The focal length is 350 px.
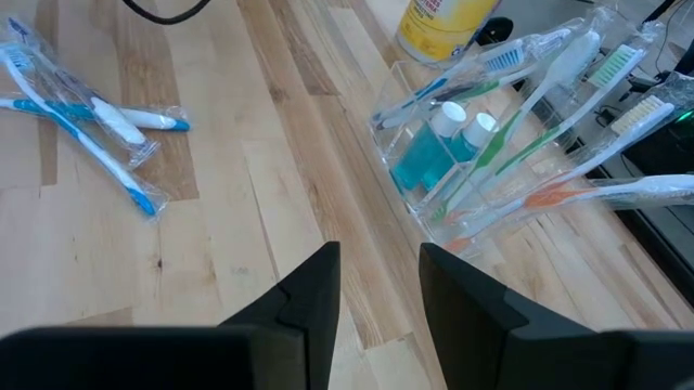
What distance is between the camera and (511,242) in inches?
14.33

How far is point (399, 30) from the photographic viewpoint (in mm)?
510

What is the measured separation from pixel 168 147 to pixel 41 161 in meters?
0.08

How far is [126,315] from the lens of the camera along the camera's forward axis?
8.50 inches

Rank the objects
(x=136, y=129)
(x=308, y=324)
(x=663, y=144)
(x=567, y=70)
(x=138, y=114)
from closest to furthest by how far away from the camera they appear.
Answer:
1. (x=308, y=324)
2. (x=567, y=70)
3. (x=136, y=129)
4. (x=138, y=114)
5. (x=663, y=144)

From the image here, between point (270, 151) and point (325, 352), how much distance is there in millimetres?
266

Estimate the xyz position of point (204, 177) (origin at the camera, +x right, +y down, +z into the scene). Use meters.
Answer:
(-0.117, -0.015, 0.287)

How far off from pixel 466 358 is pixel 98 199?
0.884 feet

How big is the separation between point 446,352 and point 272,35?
42.9 centimetres

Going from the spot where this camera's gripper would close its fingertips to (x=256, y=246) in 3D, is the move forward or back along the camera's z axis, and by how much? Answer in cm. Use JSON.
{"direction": "forward", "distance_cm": 16.0}

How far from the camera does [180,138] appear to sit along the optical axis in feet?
0.99

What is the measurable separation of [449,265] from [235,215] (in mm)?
223

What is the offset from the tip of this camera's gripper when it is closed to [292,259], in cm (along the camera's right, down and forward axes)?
(-5.3, 3.1, 16.4)

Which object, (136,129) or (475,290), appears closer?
(475,290)

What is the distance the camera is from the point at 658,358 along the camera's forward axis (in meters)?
0.04

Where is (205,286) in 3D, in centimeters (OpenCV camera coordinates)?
(-9.7, 6.2, 24.1)

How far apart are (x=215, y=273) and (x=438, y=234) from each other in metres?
0.20

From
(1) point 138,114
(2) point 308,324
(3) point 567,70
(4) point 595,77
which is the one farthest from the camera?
(1) point 138,114

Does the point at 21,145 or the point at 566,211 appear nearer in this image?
the point at 21,145

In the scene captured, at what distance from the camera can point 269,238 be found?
27.6 centimetres

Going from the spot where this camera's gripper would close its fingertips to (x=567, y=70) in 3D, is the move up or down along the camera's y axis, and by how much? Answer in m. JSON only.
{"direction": "up", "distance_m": 0.094}

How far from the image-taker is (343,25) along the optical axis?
0.49m

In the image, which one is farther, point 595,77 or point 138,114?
point 138,114

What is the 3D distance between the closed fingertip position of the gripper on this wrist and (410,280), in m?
0.20

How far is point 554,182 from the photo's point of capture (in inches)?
10.16

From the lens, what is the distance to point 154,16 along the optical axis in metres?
0.37

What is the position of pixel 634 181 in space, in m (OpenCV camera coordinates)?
(0.199, -0.010, 0.241)
